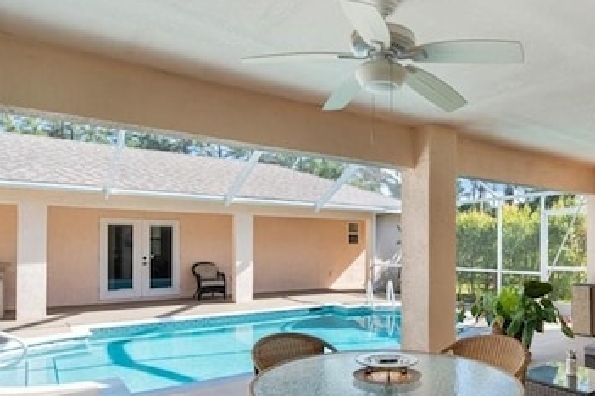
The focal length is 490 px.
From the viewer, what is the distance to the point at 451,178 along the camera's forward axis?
4.85 meters

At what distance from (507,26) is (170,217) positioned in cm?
950

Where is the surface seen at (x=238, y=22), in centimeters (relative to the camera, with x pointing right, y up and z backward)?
(-29, 93, -290)

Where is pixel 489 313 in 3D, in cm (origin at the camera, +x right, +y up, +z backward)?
(182, -110, -436)

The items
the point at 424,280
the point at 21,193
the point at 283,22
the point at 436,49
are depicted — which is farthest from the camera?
the point at 21,193

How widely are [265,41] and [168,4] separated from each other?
1.86 ft

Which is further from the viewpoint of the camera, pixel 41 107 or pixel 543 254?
pixel 543 254

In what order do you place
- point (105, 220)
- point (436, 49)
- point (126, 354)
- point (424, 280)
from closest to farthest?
1. point (436, 49)
2. point (424, 280)
3. point (126, 354)
4. point (105, 220)

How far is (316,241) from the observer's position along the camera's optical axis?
41.9 feet

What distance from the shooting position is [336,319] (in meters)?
9.37

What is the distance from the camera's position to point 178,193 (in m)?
8.88

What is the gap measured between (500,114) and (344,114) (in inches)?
55.8

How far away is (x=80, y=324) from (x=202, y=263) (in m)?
3.58

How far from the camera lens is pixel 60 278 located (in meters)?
10.3

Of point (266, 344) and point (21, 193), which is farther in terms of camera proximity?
point (21, 193)

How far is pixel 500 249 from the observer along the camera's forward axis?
29.2 ft

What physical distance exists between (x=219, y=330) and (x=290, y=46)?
6.37 m

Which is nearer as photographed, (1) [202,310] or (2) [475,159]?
(2) [475,159]

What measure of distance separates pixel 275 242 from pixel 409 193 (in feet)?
25.1

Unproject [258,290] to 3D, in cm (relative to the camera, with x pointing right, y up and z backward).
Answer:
(-86, -223, -1185)

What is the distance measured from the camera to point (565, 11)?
2.45 m

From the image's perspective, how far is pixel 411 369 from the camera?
7.74 feet

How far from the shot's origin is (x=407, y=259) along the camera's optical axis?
190 inches
